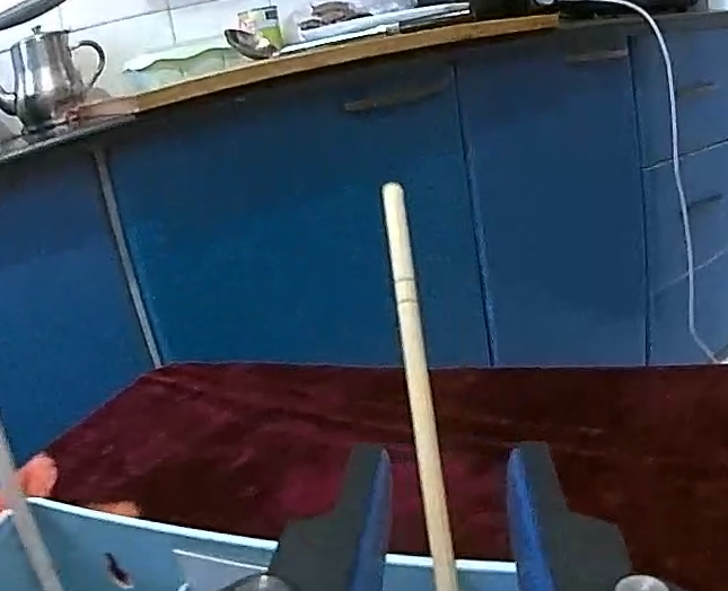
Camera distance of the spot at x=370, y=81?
Looks like 81.5 cm.

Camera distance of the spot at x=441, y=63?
Looks like 86.2 cm.

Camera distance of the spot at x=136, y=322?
Looks like 73.5 cm.

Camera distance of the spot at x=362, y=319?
Looks like 89.2 cm.

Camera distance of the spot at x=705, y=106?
Looks like 118.9 cm.

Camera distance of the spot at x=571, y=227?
Looks like 105.8 cm.

